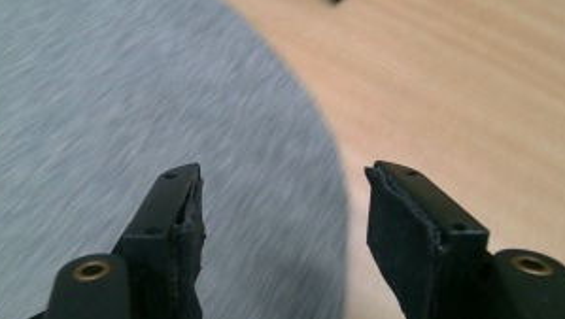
### Who is nearer to the camera, the point at <484, 301> or the point at <246, 295>? Answer in a sentence.
Of the point at <484, 301> and the point at <246, 295>, the one in front from the camera's view is the point at <484, 301>.

### How far from the camera would you say the point at <84, 112> is (millimeters)? Answer in a sentence.
In this image, the depth of the point at <84, 112> is roughly 157 mm.

### How far do you reckon the point at <484, 301> is from the point at <61, 119> (millimeters)? Answer in a sentence.
The distance separating the point at <484, 301> and the point at <61, 119> is roughly 152 mm.

